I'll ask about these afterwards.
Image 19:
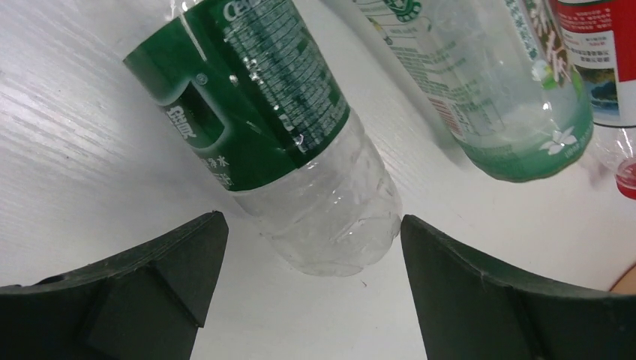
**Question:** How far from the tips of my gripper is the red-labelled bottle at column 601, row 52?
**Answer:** About 19.1 cm from the red-labelled bottle at column 601, row 52.

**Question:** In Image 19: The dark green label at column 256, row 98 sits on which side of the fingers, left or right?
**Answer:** The answer is left.

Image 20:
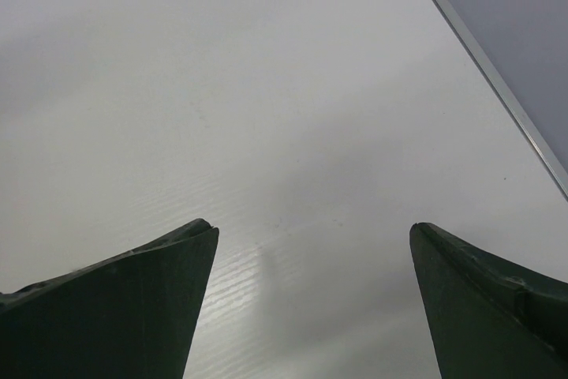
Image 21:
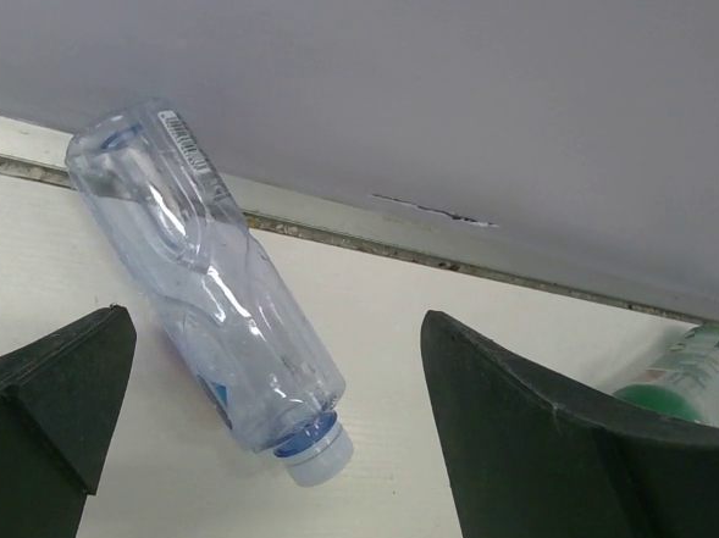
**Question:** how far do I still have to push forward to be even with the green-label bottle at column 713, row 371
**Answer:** 9.3 cm more.

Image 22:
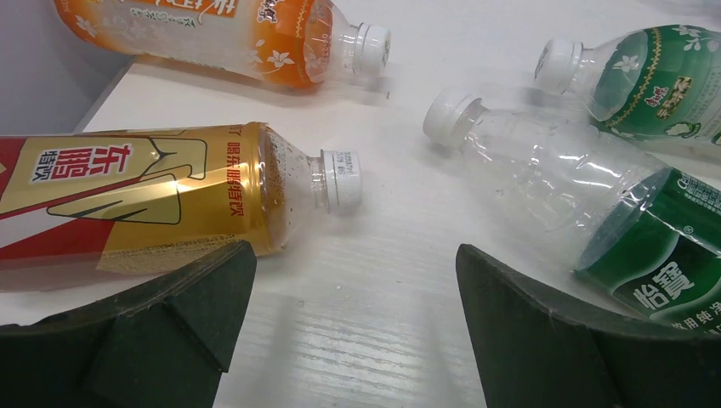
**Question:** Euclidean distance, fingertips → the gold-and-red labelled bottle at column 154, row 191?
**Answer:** 8.5 cm from the fingertips.

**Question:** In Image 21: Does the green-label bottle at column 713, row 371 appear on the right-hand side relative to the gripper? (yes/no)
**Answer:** Yes

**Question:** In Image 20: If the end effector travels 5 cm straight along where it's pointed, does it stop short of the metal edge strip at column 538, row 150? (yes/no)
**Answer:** Yes

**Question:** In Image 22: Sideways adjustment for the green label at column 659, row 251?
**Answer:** Looks like 12.4 cm right.

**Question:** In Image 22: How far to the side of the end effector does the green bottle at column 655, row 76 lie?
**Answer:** That's 15.7 cm right.

